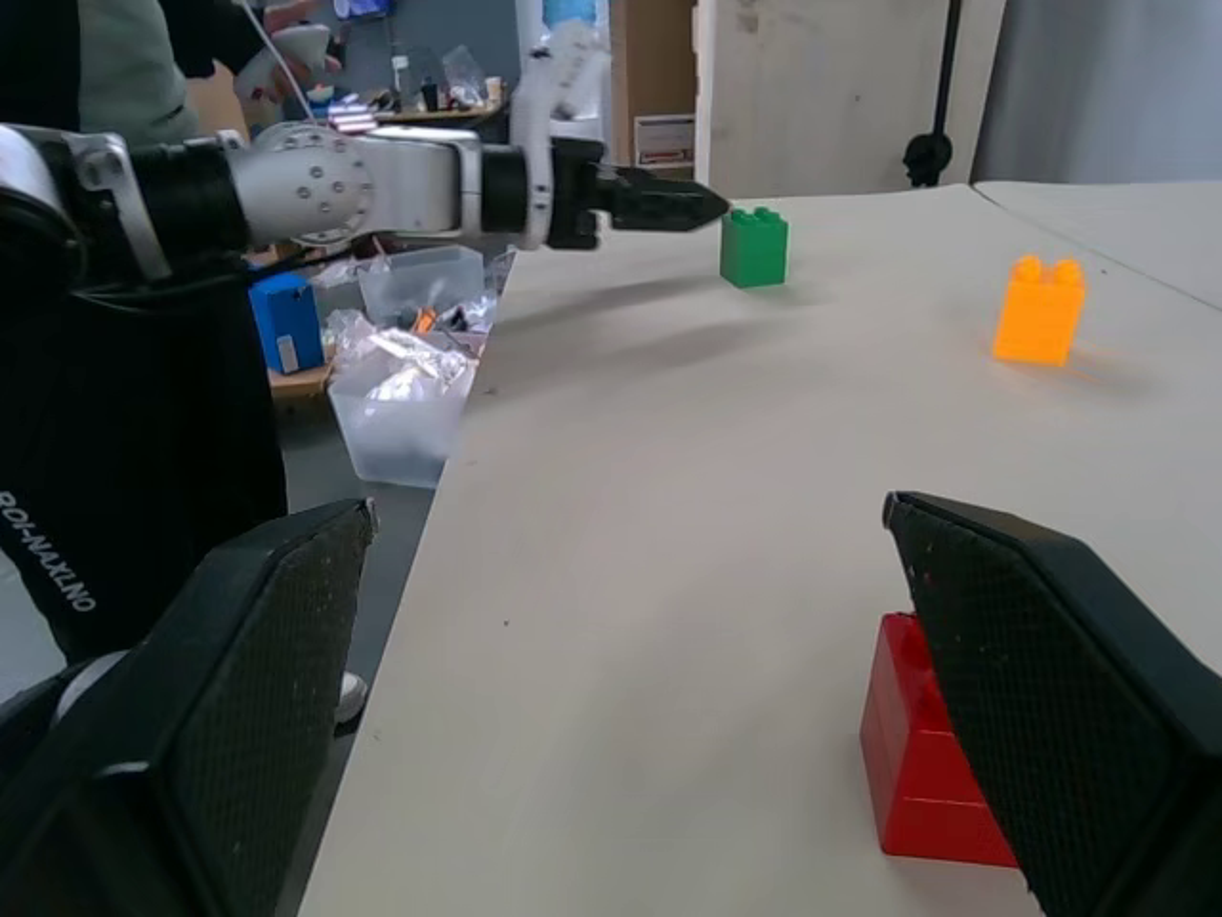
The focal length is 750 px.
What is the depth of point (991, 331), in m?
0.390
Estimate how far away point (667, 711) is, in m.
0.189
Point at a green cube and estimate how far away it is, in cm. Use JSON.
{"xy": [753, 239], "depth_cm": 45.6}
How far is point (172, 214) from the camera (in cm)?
33.9
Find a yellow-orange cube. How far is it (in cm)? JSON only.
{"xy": [1045, 300], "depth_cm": 34.4}
